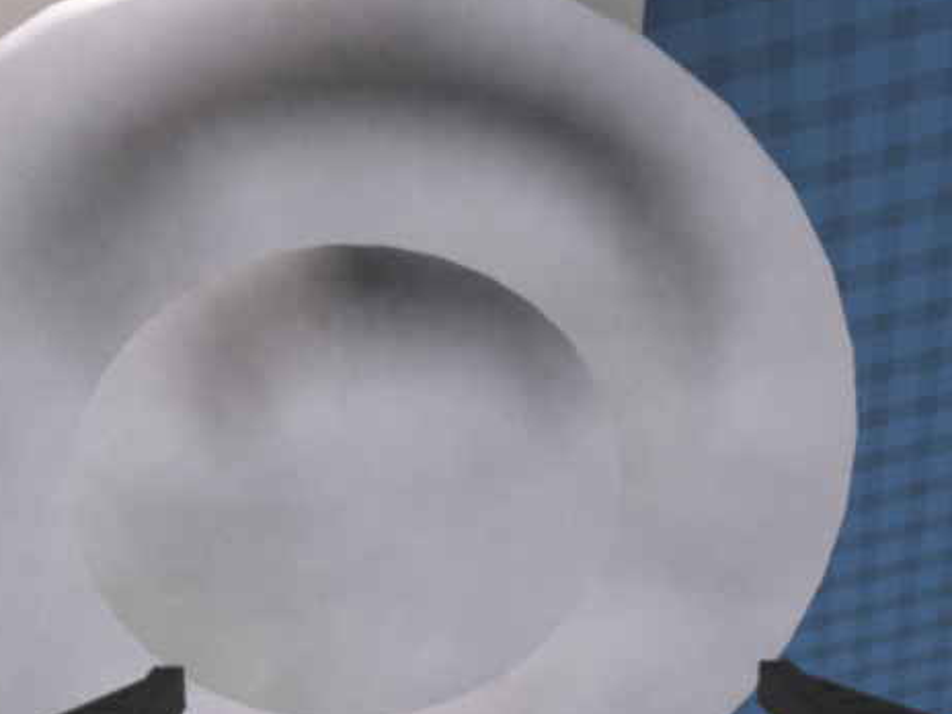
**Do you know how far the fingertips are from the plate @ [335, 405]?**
7.1 centimetres

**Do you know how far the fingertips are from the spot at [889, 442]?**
14.4 centimetres

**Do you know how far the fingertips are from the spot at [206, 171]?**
11.0 centimetres

